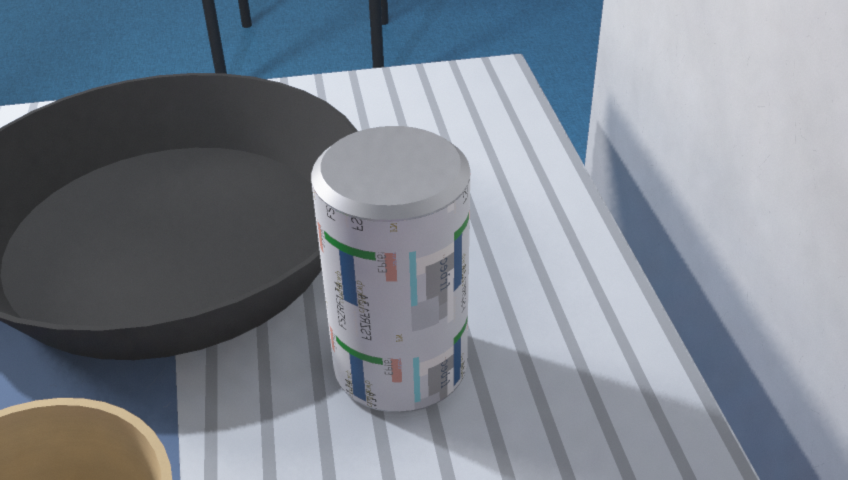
Input: Depth check: is the can located at x=395, y=264 in front of the pan located at x=160, y=212 from the camera's point of view? True or false?
Output: True
Input: I want to know how far the spot at x=48, y=106 is from the camera.
Output: 564 mm
Input: I need the actual distance from the pan located at x=160, y=212 to the can located at x=395, y=264, not the on-screen one.
Output: 235 mm
Input: distance from camera to the spot at x=774, y=66?
Output: 466 mm
Input: how far away is the spot at x=362, y=276 from the camera in this shot
Output: 370 mm
